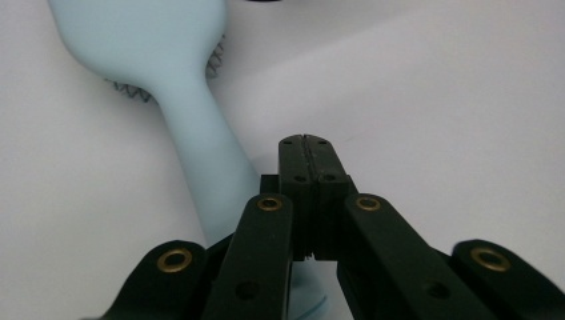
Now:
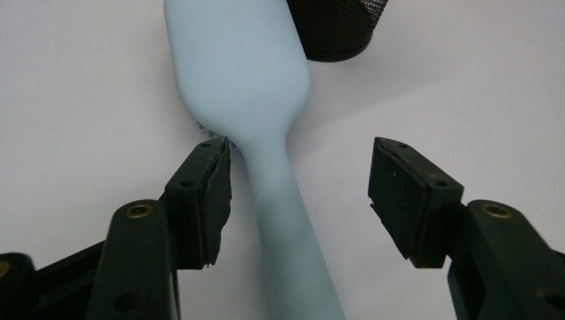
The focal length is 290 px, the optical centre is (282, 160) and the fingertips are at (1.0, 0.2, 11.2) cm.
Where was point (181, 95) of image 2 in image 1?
[64, 41]
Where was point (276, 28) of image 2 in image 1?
out of view
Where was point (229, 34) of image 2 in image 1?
out of view
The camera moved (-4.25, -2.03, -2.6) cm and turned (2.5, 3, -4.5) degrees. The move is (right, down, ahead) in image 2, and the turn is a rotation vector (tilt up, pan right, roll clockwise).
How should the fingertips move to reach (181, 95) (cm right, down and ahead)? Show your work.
In image 1: (64, 41)
Lens distortion: small
Without the rotation = (64, 41) rotated by (-2.5, -3, 4.5) degrees = (54, 33)
Shift in x = 54 - 181 = -127 px
Pixels from centre = 54 - 282 = -228 px
Depth = (focal length * move right - pixels from centre * move ahead) / shift = (290 * (-4.25) - (-228) * (-2.6)) / (-127) = (-1232.5 - 592.8) / (-127) = -1825.3 / (-127) = 14.4 cm
Right of the camera = (x - centre x) * depth / focal length = (181 - 282) * 14.4 / 290 = -5.0 cm
Down from the camera = (y - centre y) * depth / focal length = (95 - 160) * 14.4 / 290 = -3.2 cm
Offset = (right, down, depth) - fingertips = (-5.0, -3.2, 14.4) - (1.0, 0.2, 11.2) = (-6.0, -3.4, 3.2) cm
Is that point where the fingertips would close? no
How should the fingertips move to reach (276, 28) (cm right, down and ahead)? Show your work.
In image 1: out of view, so can't triangulate
Depth by eye ≈ 16.0 cm
Right of the camera = (x - centre x) * depth / focal length = (276 - 282) * 16.0 / 290 = -0.3 cm
Down from the camera = (y - centre y) * depth / focal length = (28 - 160) * 16.0 / 290 = -7.3 cm
Offset = (right, down, depth) - fingertips = (-0.3, -7.3, 16.0) - (1.0, 0.2, 11.2) = (-1.3, -7.5, 4.8) cm
Is that point where the fingertips would close? no
